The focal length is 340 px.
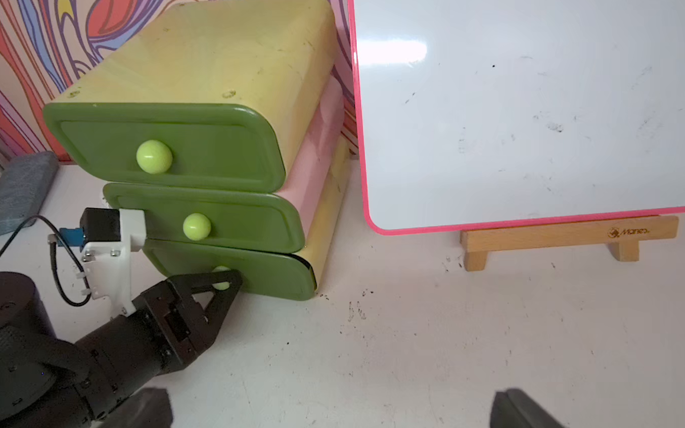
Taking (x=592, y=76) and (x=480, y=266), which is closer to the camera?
(x=592, y=76)

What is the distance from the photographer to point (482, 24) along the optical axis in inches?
12.08

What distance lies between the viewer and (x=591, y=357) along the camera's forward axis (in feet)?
1.025

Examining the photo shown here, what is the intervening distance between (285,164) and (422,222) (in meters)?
0.170

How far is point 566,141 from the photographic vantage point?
33.3 cm

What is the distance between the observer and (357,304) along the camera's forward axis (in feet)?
1.218

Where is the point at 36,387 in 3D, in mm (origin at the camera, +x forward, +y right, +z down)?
(199, -184, 97)

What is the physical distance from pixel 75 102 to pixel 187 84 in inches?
3.37

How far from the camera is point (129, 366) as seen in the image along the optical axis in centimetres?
25.9

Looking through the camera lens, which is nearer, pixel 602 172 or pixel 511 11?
pixel 511 11

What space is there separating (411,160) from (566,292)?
207 millimetres

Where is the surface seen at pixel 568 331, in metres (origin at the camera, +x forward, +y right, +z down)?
(0.330, 0.217, 0.105)

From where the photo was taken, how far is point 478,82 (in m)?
0.320

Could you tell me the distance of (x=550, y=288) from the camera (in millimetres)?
360

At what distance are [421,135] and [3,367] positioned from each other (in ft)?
1.111

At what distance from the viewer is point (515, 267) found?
381 mm

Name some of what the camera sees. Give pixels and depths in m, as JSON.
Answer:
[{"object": "small rounded drawer cabinet", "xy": [204, 55], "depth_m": 0.275}, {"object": "pink-framed whiteboard", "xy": [550, 70], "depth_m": 0.316}, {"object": "bottom drawer", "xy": [272, 275], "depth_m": 0.353}]
